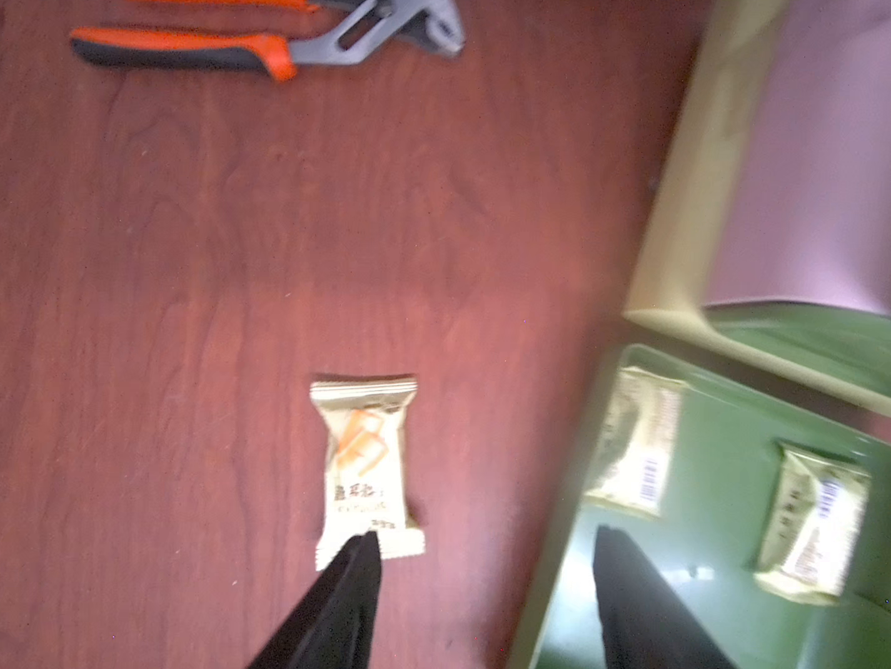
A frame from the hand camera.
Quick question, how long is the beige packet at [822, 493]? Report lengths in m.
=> 0.083 metres.
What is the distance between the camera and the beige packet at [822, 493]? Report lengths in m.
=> 0.248 metres.
